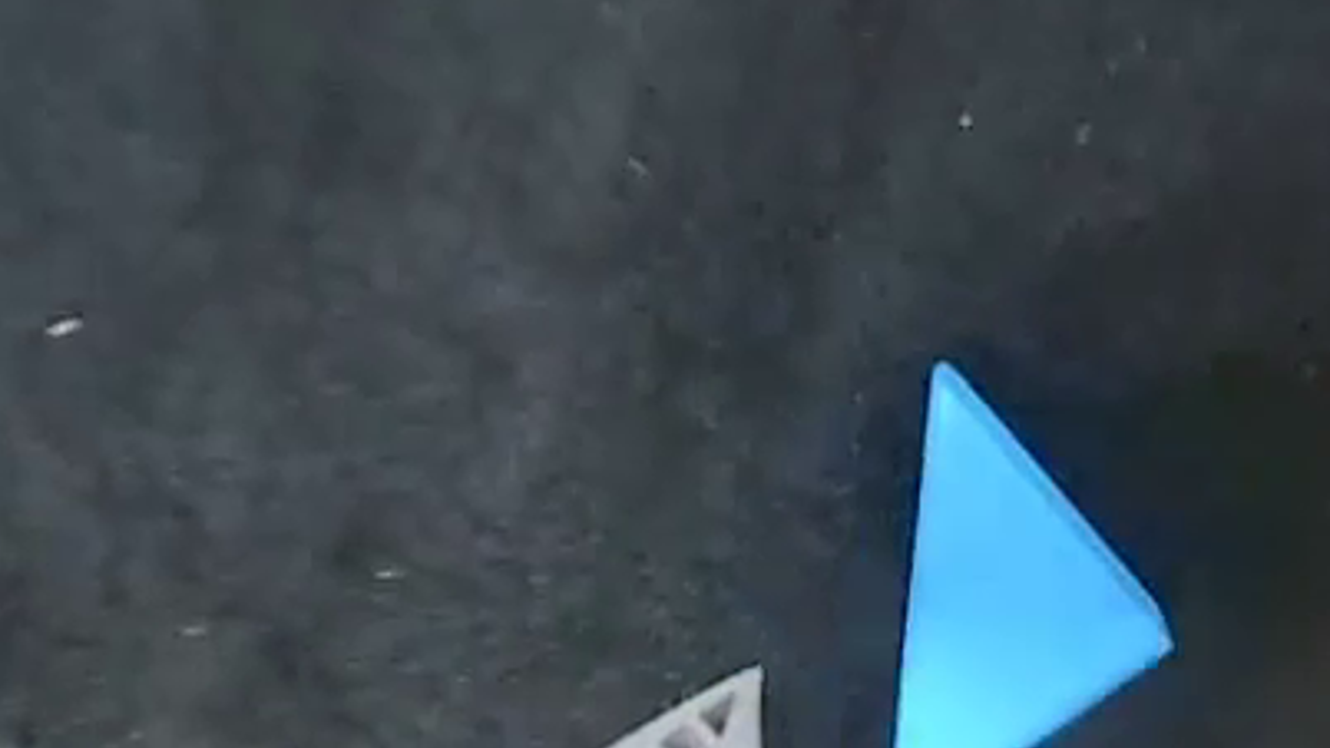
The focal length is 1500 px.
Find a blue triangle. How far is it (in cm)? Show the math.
Location: (1010, 613)
Edge pixels: (908, 599), (1165, 624)
Apparent size = √((1165 − 908)² + (624 − 599)²) = 258 px
Actual size ≈ 2.4 cm
Distance from the camera = focal length × actual size ÷ apparent size = 1500 × 2.4 ÷ 258 = 14.0 cm
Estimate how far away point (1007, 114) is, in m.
0.13
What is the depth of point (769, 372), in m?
0.14
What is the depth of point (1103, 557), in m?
0.14
